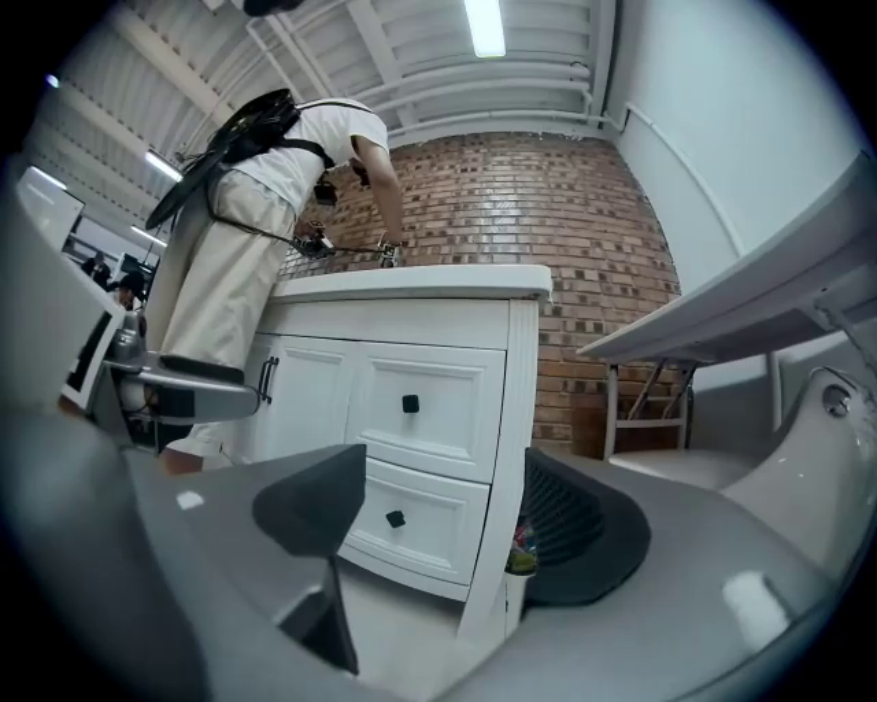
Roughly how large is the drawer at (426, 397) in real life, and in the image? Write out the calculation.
Physical span ≈ 21.6 cm
Endpoints: (418, 469), (432, 348)
Span in the image = √((432 − 418)² + (469 − 348)²) = 122 px
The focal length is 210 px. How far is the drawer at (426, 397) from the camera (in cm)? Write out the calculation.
Distance from the camera = focal length × physical span ÷ span in the image = 210 × 21.6 ÷ 122 = 37.2 cm
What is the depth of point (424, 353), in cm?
37.2
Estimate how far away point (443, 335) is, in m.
0.373
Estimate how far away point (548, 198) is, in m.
0.890
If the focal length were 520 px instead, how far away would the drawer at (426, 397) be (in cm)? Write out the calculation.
Distance from the camera = focal length × physical span ÷ span in the image = 520 × 21.6 ÷ 122 = 92.1 cm
